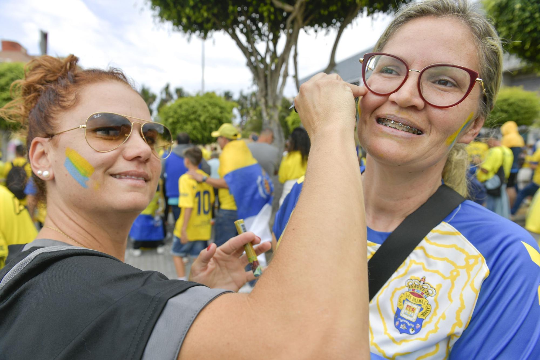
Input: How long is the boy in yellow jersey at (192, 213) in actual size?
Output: 1.35 metres
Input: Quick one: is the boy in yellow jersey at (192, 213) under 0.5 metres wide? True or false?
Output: True
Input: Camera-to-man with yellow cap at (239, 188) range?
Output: 3.82 metres
